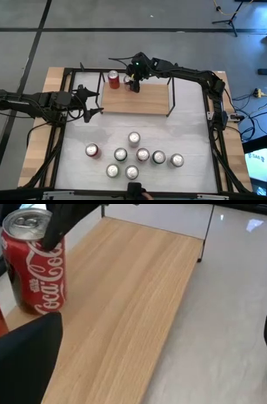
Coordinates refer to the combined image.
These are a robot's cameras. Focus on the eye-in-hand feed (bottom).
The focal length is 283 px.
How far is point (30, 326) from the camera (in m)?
0.090
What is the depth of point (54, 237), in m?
0.270
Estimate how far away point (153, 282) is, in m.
0.409
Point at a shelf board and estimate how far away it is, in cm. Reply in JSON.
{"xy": [134, 318], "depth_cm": 36.0}
